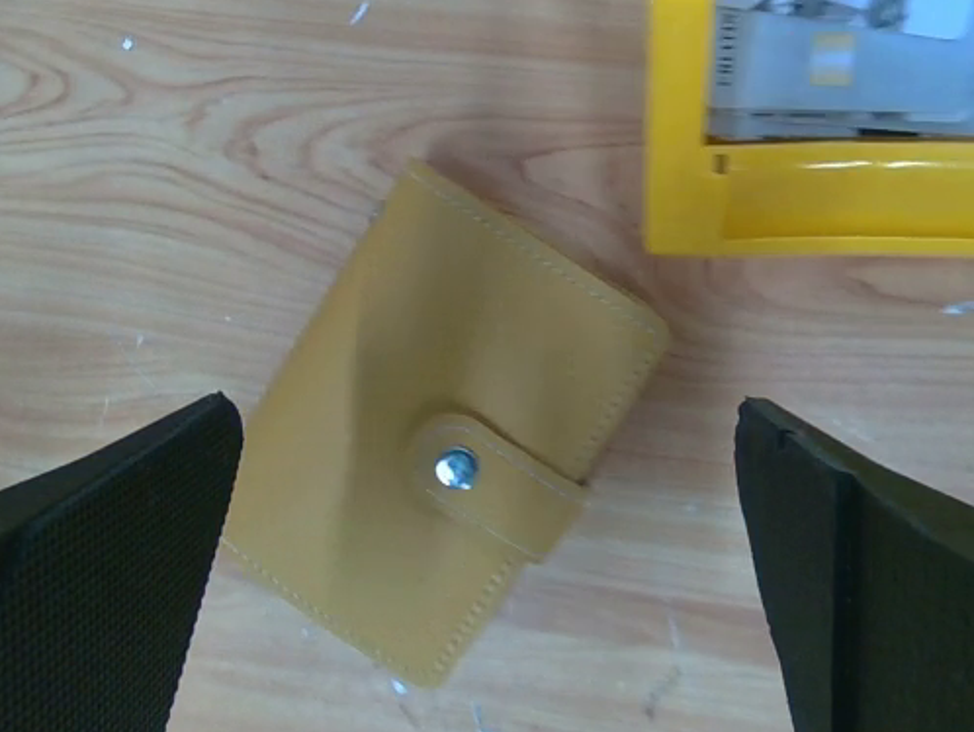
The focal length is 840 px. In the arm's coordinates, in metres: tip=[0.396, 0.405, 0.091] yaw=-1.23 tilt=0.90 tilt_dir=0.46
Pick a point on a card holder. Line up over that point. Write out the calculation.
Card holder: pixel (456, 386)
Going straight down, the gripper lands at: (521, 404)
Gap right in the image: about -0.014 m
Gap up in the image: about 0.004 m
Image right, in the arm's axes = (cos(yaw), sin(yaw)) = (cos(-1.23), sin(-1.23)) = (0.334, -0.942)
Image up, in the arm's axes = (-sin(yaw), cos(yaw)) = (0.942, 0.334)
Move = gap right * image right + gap up * image up = -0.014 * (0.334, -0.942) + 0.004 * (0.942, 0.334) = (-0.001, 0.015) m
New position = tip + move = (0.396, 0.405) + (-0.001, 0.015) = (0.395, 0.420) m
Length of the move = sqrt((-0.001)^2 + 0.015^2) = 0.015 m
Already lined up (within 0.02 m)? 0.015 < 0.02, so yes
